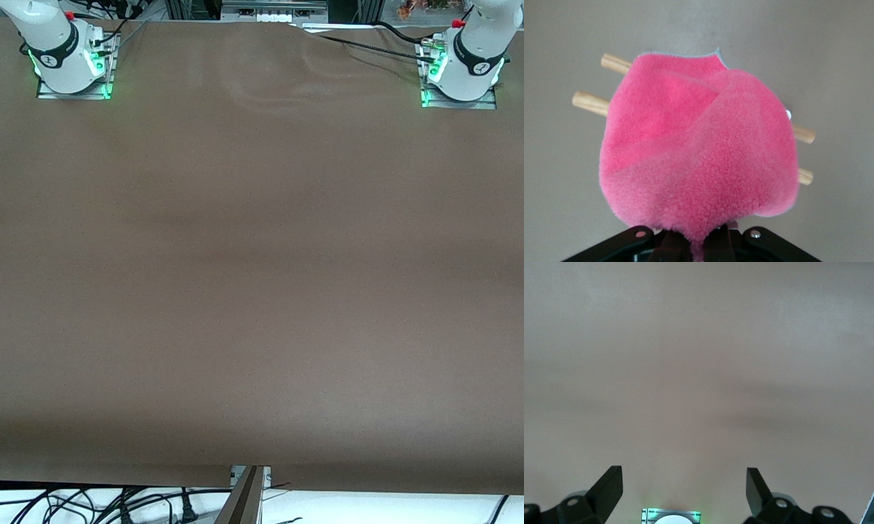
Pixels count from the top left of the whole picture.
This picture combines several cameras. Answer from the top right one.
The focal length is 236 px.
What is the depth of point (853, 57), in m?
0.345
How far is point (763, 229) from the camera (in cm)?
11.3
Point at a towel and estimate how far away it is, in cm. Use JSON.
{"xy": [699, 147], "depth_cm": 12.5}
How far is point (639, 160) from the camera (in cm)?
12.8
